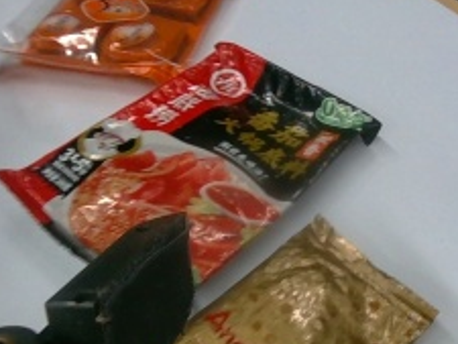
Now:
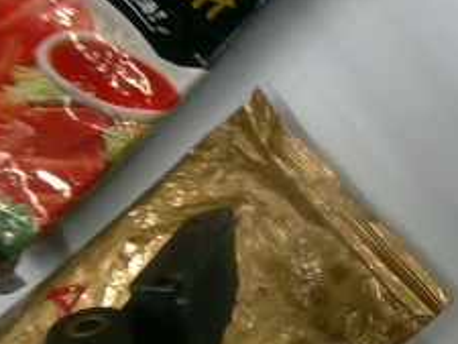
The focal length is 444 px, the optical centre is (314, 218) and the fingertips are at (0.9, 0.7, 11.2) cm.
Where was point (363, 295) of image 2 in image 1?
[388, 316]
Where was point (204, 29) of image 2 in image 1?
[290, 183]
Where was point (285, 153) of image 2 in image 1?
[336, 246]
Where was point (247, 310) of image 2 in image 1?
[327, 323]
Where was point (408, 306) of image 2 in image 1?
[415, 319]
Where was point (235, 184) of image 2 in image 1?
[312, 259]
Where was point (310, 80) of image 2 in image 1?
[343, 213]
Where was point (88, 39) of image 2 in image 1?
[228, 186]
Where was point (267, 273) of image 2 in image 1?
[335, 305]
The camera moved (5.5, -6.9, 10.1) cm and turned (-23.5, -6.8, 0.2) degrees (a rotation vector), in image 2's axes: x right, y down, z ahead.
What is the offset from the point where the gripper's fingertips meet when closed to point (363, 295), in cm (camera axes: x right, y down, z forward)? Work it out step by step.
Same point in image 1: (388, 316)
Lens distortion: small
Corrected for the turn = (388, 316) rotated by (23.5, 6.8, -0.2) degrees = (444, 131)
Shift in y = 131 − 295 = -164 px
Pixels from centre = 131 − 218 = -87 px
Depth = (focal length × move down − pixels from centre × move ahead) / shift = (444 × (-6.9) − (-87) × 10.1) / (-164) = (-3063.6 − (-878.7)) / (-164) = -2184.9 / (-164) = 13.3 cm
Right of the camera = (x − centre x) × depth / focal length = (363 − 314) × 13.3 / 444 = 1.5 cm
Down from the camera = (y − centre y) × depth / focal length = (295 − 218) × 13.3 / 444 = 2.3 cm
From the fingertips = (right, down, depth) − fingertips = (1.5, 2.3, 13.3) − (0.9, 0.7, 11.2) = (0.6, 1.6, 2.1) cm
Between the fingers? no
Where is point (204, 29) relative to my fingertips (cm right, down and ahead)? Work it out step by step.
Same point in image 1: (290, 183)
Lens distortion: small
Corrected for the turn = (290, 183) rotated by (23.5, 6.8, -0.2) degrees = (343, -18)
Shift in x = 343 − 204 = 139 px
Pixels from centre = 343 − 314 = 29 px
Depth = (focal length × move right − pixels from centre × move ahead) / shift = (444 × 5.5 − 29 × 10.1) / 139 = (2442 − 292.9) / 139 = 2149.1 / 139 = 15.5 cm
Right of the camera = (x − centre x) × depth / focal length = (204 − 314) × 15.5 / 444 = -3.8 cm
Down from the camera = (y − centre y) × depth / focal length = (29 − 218) × 15.5 / 444 = -6.6 cm
From the fingertips = (right, down, depth) − fingertips = (-3.8, -6.6, 15.5) − (0.9, 0.7, 11.2) = (-4.7, -7.3, 4.3) cm
Between the fingers? no
